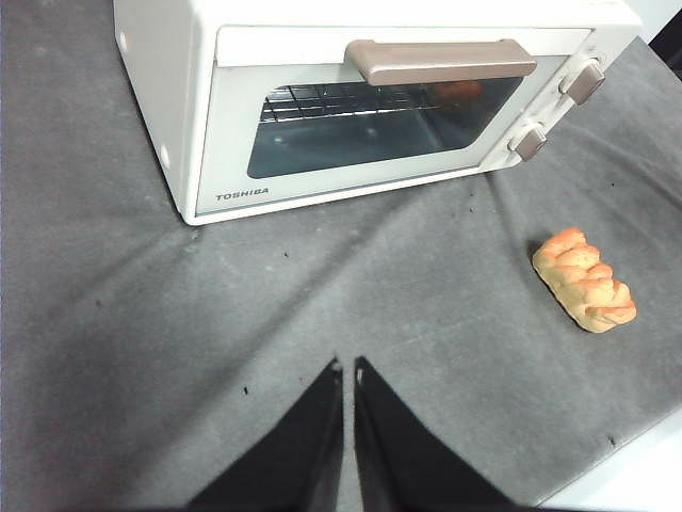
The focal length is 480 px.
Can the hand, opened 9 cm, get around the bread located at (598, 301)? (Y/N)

Y

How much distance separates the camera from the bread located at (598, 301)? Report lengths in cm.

I'd estimate 45.1 cm.

